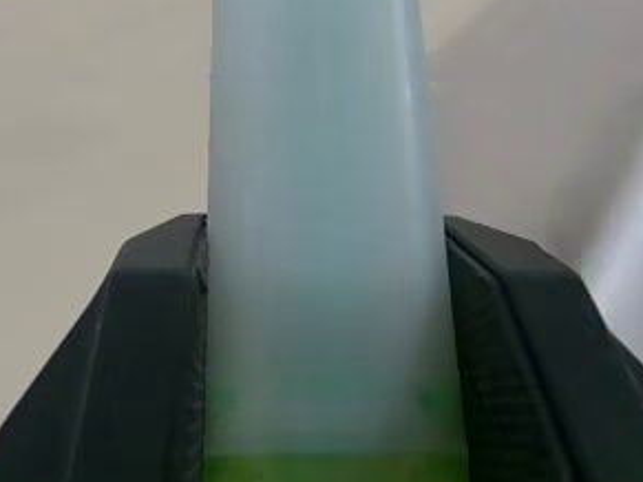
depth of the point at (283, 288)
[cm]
8.5 cm.
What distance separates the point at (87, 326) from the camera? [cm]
It's 7.2 cm away.
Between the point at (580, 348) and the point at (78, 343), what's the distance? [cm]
Around 4.0 cm.
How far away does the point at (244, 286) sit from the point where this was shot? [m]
I'd say 0.085 m.
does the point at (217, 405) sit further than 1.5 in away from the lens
yes
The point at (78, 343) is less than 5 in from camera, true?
yes
